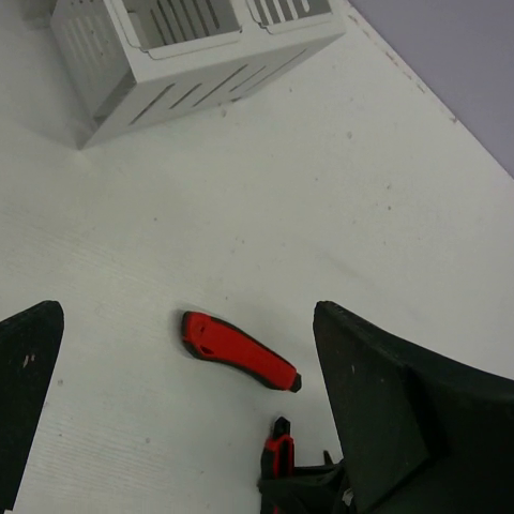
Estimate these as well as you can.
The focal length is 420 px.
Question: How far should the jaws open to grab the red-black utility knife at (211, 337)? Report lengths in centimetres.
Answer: Around 3.2 centimeters, I'd say.

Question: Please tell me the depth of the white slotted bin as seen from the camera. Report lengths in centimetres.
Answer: About 22.9 centimeters from the camera.

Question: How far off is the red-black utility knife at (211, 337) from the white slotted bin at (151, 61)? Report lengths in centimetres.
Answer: About 22.6 centimeters.

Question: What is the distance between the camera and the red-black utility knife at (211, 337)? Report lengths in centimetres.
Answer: Roughly 36.6 centimeters.

